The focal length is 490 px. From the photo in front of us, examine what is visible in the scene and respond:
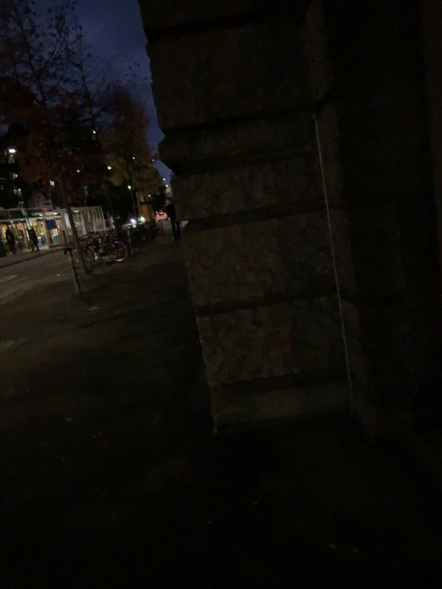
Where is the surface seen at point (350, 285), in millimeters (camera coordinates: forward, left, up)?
(2580, -682, 14)

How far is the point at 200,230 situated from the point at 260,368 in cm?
91

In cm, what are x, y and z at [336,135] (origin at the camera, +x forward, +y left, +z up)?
(234, -55, 73)

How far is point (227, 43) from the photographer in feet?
8.65

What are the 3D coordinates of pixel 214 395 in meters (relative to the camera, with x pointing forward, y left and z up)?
(3.03, 0.04, -0.66)

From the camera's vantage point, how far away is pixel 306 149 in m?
2.73

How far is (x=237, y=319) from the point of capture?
9.60 feet

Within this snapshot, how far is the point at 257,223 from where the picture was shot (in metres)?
2.80

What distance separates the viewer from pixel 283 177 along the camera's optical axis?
9.06 feet

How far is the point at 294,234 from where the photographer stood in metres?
2.83

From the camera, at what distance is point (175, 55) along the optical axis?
8.68 ft

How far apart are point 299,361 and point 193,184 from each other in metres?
1.22

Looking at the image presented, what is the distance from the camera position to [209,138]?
2.71m

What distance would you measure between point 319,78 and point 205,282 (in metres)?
1.28

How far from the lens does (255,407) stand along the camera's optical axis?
3.03 m
